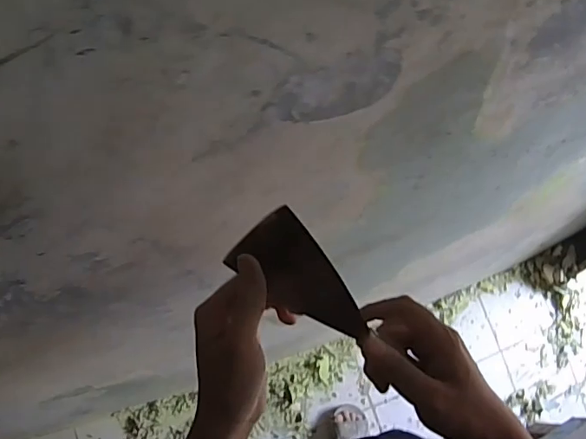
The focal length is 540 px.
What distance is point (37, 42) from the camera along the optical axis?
0.194 meters

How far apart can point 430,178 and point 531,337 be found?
1237 millimetres

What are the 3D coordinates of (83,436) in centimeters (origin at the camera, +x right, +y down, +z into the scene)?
(-60.8, 65.1, 140.8)

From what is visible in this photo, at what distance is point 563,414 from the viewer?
56.78 inches

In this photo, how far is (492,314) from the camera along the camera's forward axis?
1557 millimetres

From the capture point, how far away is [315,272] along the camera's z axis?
38.6 centimetres

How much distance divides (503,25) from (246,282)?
0.259 m

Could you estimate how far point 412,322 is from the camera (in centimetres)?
39.4

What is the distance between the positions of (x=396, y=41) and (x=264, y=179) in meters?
0.152

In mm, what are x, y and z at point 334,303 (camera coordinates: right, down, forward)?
(32, 63, 398)

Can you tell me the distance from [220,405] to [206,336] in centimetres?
5.5

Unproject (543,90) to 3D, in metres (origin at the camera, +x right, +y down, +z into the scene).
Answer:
(0.229, -0.115, 0.437)

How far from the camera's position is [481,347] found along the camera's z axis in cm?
153.5

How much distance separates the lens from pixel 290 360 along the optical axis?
1514 millimetres

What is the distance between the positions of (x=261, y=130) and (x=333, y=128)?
60 mm

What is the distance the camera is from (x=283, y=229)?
0.371 metres

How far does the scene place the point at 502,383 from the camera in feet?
4.884
